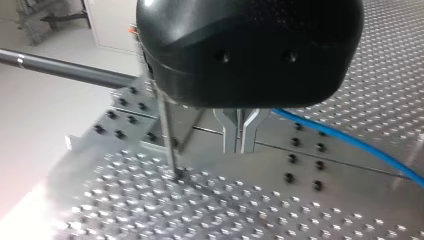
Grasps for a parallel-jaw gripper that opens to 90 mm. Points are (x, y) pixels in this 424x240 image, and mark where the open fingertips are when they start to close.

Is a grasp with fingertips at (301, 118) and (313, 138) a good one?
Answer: Yes

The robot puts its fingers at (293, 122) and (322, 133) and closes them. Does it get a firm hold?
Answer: No

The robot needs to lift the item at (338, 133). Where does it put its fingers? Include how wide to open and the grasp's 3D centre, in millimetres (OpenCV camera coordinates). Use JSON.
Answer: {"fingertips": [[331, 151], [363, 133]], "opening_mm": 59, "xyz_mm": [164, 19, 376]}

